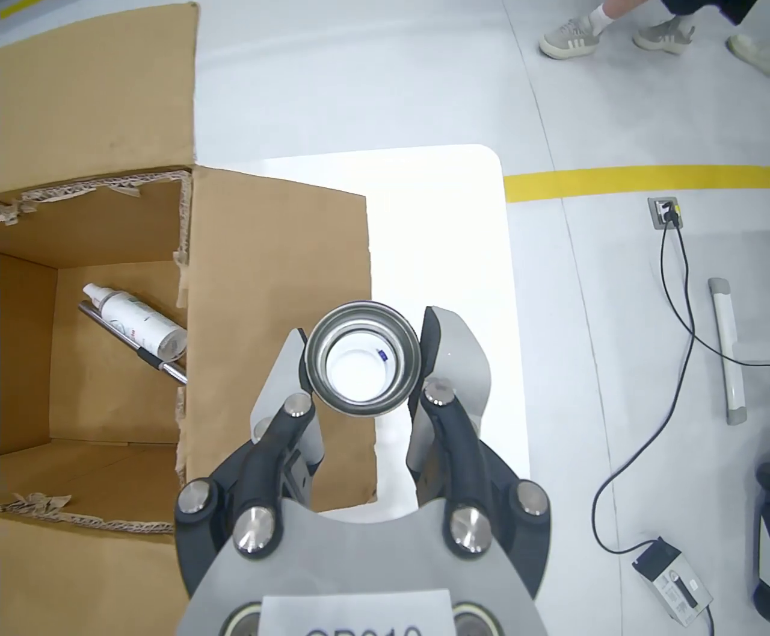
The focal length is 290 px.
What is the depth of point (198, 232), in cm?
18.6
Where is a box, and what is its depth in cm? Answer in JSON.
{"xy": [105, 197], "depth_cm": 20.4}
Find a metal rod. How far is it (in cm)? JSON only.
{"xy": [172, 370], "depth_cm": 32.0}
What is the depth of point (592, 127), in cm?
105.1
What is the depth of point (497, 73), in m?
1.073
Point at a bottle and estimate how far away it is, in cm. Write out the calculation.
Position in the image: (137, 321)
Endpoints: (124, 334), (144, 303)
Span in the image = √((144 − 124)² + (334 − 303)²) = 37 px
Physical span ≈ 3.8 cm
Distance = focal length × physical span / span in the image = 290 × 3.8 / 37 = 29.8 cm
